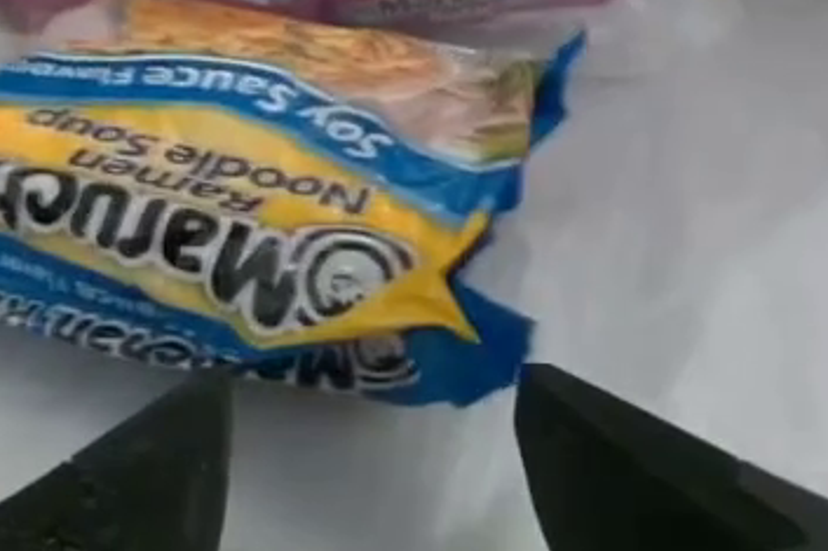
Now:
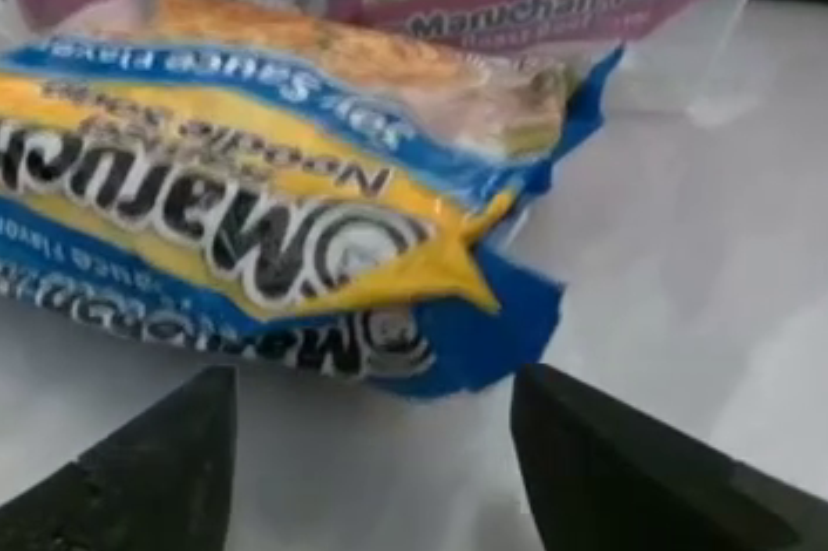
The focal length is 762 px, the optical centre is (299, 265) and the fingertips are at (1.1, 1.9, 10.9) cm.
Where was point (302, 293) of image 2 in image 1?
[297, 322]
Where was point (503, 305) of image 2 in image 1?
[481, 338]
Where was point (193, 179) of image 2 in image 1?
[187, 215]
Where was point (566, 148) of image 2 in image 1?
[536, 142]
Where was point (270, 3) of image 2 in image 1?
out of view
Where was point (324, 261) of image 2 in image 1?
[316, 288]
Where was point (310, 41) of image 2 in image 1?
[283, 47]
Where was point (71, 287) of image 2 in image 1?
[78, 318]
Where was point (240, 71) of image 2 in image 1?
[217, 82]
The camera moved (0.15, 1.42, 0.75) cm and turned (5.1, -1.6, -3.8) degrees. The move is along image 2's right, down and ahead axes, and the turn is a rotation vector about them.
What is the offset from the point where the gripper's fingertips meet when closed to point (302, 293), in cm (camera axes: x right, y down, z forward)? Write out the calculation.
In image 1: (297, 322)
Lens distortion: small
With the camera's turn undone = (297, 322) rotated by (-5.1, 1.6, 3.8) degrees = (312, 391)
Parallax in y = 391 - 293 = 98 px
Pixels from centre = 391 - 265 = 126 px
Depth = (focal length * move down - pixels from centre * move ahead) / parallax = (762 * 1.42 - 126 * 0.75) / 98 = (1082.04 - 94.5) / 98 = 987.54 / 98 = 10.1 cm
Right of the camera = (x - centre x) * depth / focal length = (302 - 299) * 10.1 / 762 = 0.0 cm
Down from the camera = (y - centre y) * depth / focal length = (293 - 265) * 10.1 / 762 = 0.4 cm
Offset = (right, down, depth) - fingertips = (0.0, 0.4, 10.1) - (1.1, 1.9, 10.9) = (-1.1, -1.5, -0.8) cm
Between the fingers? maybe
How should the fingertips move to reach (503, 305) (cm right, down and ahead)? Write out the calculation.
In image 1: (481, 338)
Lens distortion: small
With the camera's turn undone = (481, 338) rotated by (-5.1, 1.6, 3.8) degrees = (499, 421)
Parallax in y = 421 - 305 = 116 px
Pixels from centre = 421 - 265 = 156 px
Depth = (focal length * move down - pixels from centre * move ahead) / parallax = (762 * 1.42 - 156 * 0.75) / 116 = (1082.04 - 117) / 116 = 965.04 / 116 = 8.3 cm
Right of the camera = (x - centre x) * depth / focal length = (503 - 299) * 8.3 / 762 = 2.2 cm
Down from the camera = (y - centre y) * depth / focal length = (305 - 265) * 8.3 / 762 = 0.4 cm
Offset = (right, down, depth) - fingertips = (2.2, 0.4, 8.3) - (1.1, 1.9, 10.9) = (1.1, -1.5, -2.6) cm
Between the fingers? no
